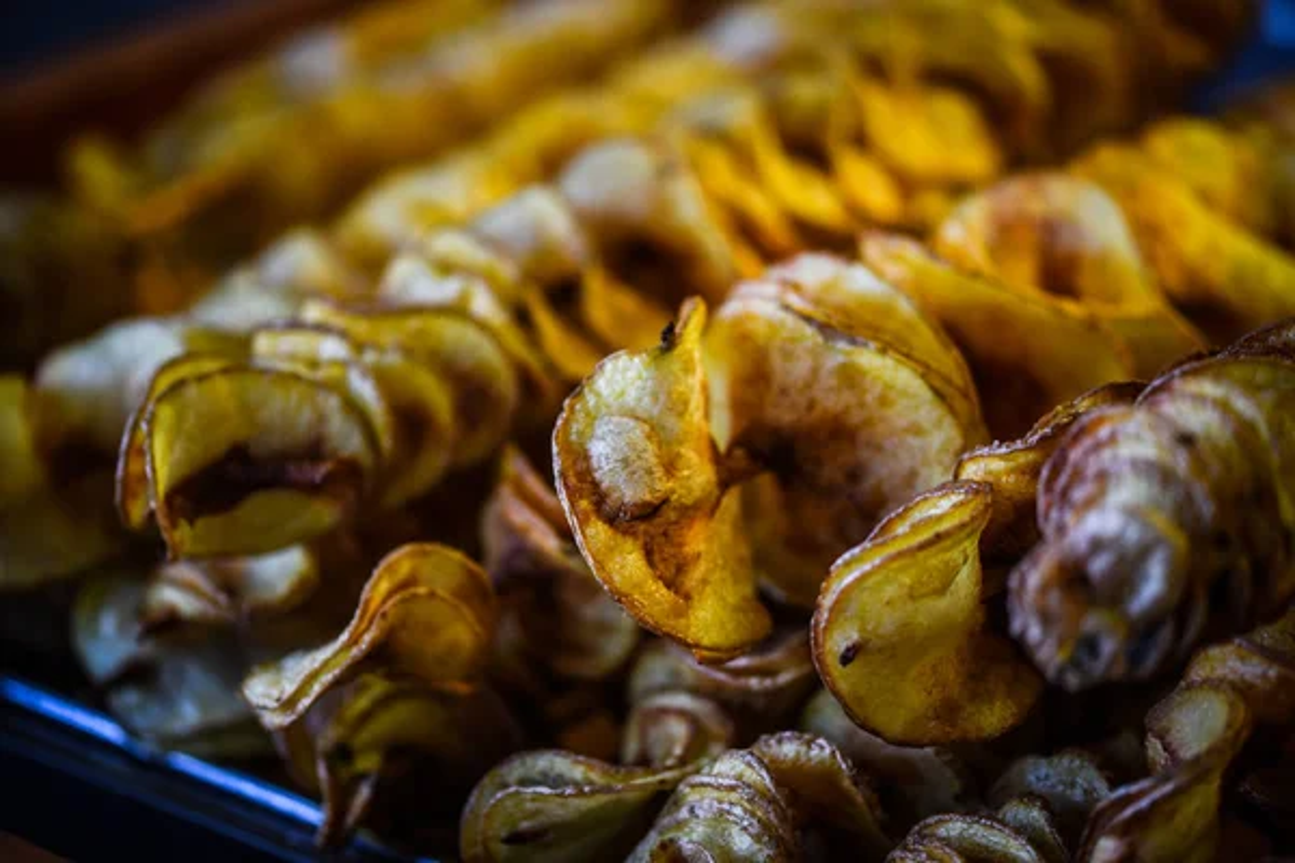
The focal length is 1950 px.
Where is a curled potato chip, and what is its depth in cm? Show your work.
Location: (657, 495)
Edge pixels: (622, 352), (709, 654)
Apparent span = √((709 - 622)² + (654 - 352)²) = 314 px
Physical span ≈ 4.7 cm
Depth = focal length × physical span / apparent span = 1950 × 4.7 / 314 = 29.2 cm
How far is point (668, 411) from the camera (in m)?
0.29
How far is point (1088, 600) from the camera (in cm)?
24.4
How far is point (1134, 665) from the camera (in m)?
0.25
